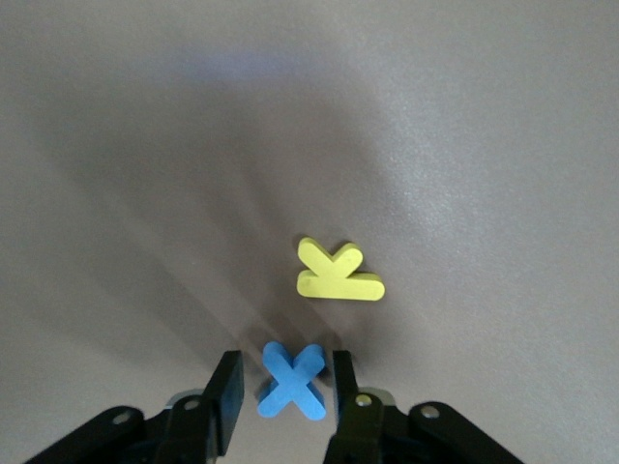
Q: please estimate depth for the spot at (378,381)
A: Approximately 6.2 in
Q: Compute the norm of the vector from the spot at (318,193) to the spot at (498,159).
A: Approximately 2.6 in
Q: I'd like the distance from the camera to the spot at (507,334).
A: Approximately 6.0 in
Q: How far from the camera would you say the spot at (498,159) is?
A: Approximately 5.4 in
